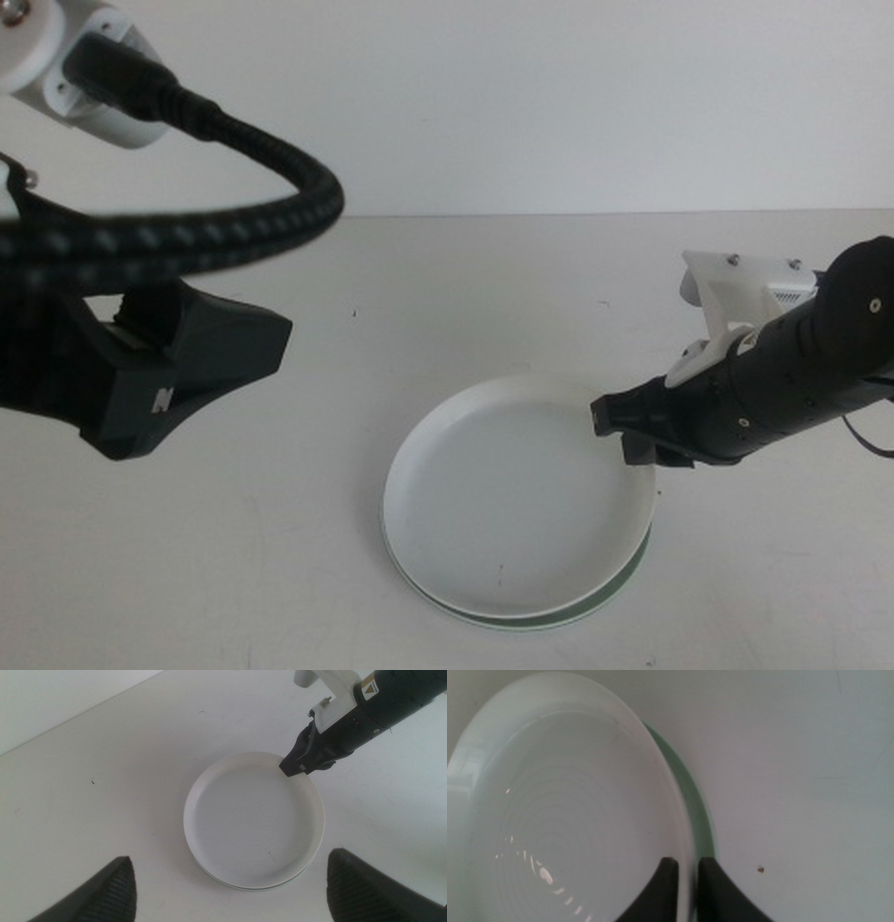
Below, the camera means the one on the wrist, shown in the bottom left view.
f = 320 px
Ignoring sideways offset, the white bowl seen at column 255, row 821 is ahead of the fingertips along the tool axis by 32.6 cm.
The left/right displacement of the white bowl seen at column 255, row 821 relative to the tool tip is 4.4 cm right.
